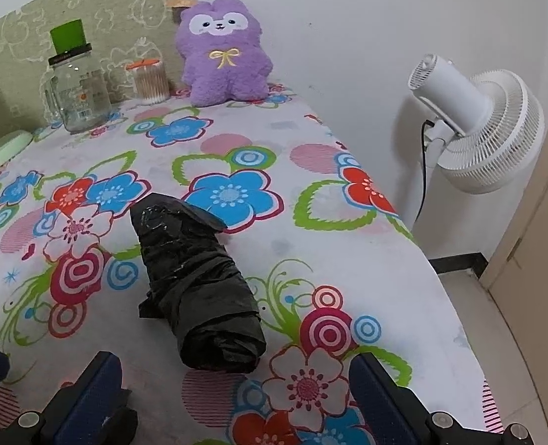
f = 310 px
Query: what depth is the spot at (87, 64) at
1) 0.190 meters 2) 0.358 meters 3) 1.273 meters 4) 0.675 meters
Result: 2)
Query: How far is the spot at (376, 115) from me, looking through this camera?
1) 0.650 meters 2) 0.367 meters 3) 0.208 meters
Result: 1)
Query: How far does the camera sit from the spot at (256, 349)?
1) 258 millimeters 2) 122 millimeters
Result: 2)
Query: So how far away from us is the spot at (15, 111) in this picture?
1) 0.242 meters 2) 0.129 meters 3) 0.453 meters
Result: 3)
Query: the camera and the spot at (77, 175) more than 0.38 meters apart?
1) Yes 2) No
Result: 2)
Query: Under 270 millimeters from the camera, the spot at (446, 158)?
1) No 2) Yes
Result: 1)
